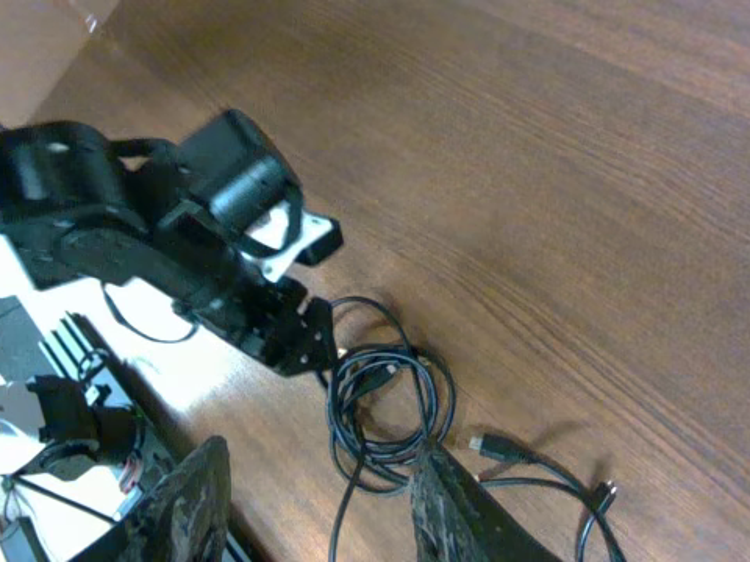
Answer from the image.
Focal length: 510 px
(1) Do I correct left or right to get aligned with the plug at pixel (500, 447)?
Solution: Relative to the gripper, the plug at pixel (500, 447) is on the right.
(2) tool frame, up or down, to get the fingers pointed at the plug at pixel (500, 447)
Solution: In the gripper's frame, the vertical direction toward the plug at pixel (500, 447) is down.
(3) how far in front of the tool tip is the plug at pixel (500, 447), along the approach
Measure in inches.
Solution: Ignoring sideways offset, the plug at pixel (500, 447) is ahead of the fingertips along the approach axis by 10.7 inches.
